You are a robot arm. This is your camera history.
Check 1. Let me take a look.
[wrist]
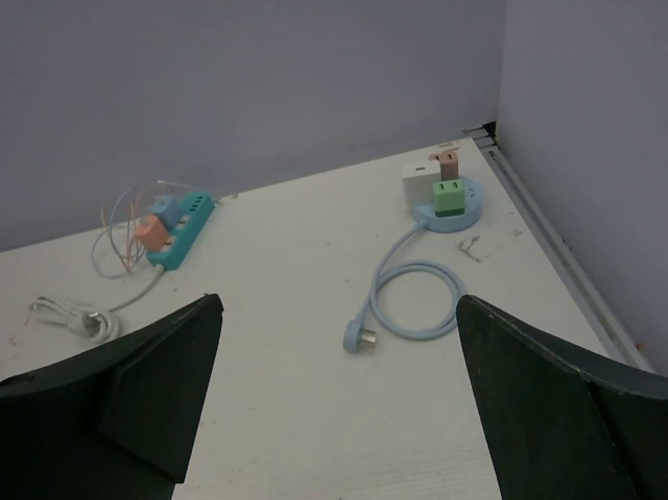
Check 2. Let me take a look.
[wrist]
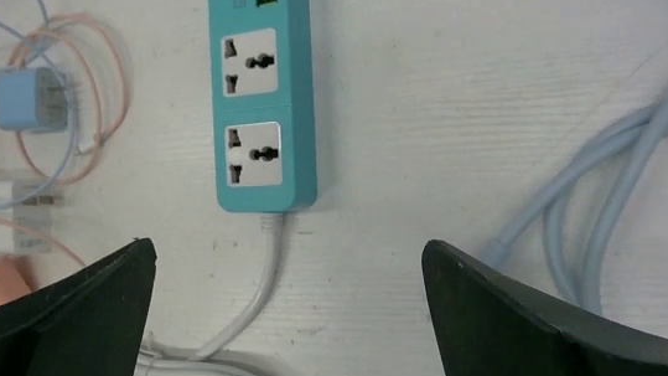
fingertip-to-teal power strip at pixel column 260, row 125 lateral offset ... 16 mm to the left
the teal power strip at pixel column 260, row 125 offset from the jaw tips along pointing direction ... 112 mm
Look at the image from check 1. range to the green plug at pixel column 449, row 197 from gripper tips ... 442 mm
